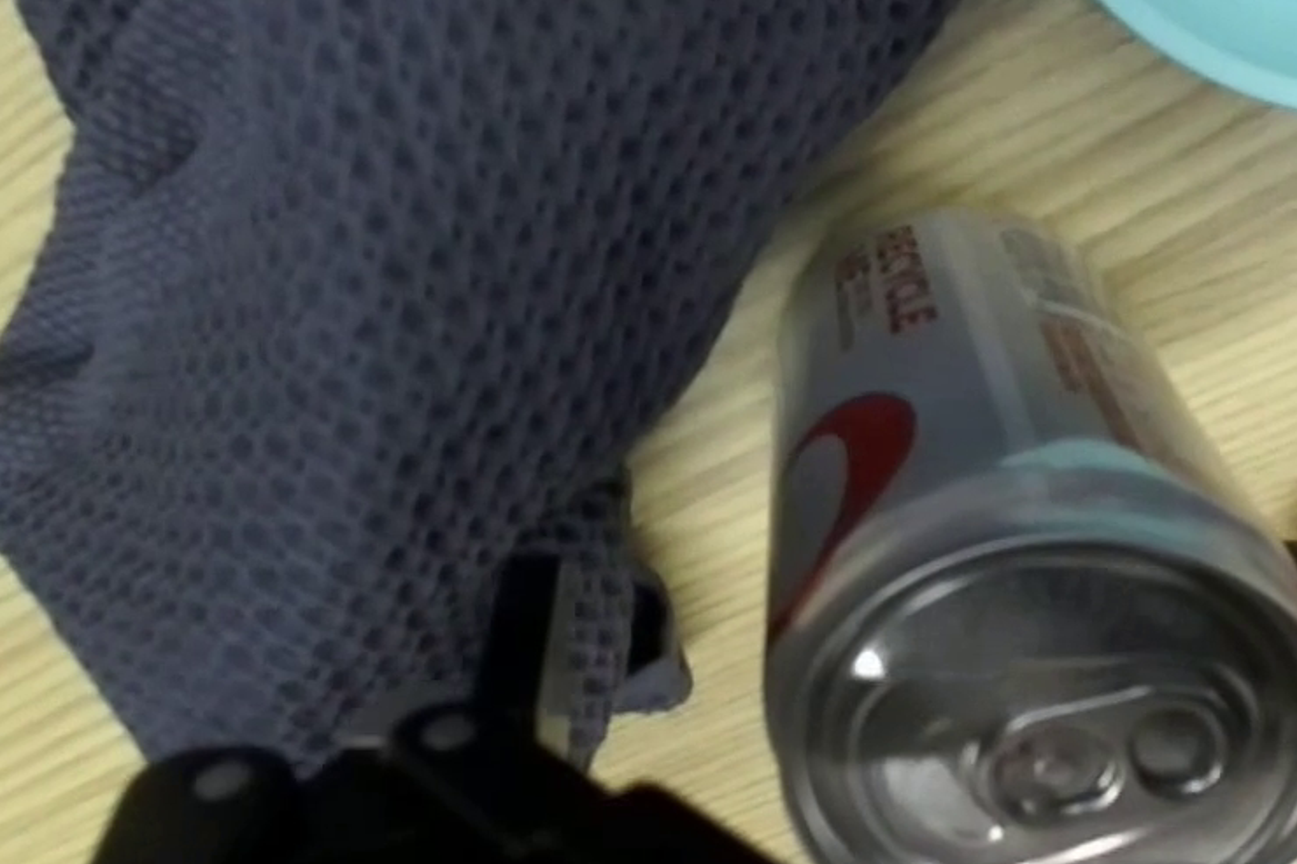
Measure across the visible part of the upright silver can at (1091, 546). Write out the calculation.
Real span: about 5.2 cm
Endpoints: (768, 554), (1282, 542)
Span in pixels = sqrt((1282 - 768)^2 + (554 - 542)^2) = 514 px
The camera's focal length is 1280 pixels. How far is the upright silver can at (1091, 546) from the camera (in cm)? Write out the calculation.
Depth = focal length * real span / span in pixels = 1280 * 5.2 / 514 = 12.9 cm
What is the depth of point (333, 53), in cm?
14.9
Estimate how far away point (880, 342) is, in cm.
16.1
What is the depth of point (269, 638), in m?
0.166
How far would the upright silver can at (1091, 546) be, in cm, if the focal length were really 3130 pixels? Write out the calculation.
Depth = focal length * real span / span in pixels = 3130 * 5.2 / 514 = 31.7 cm
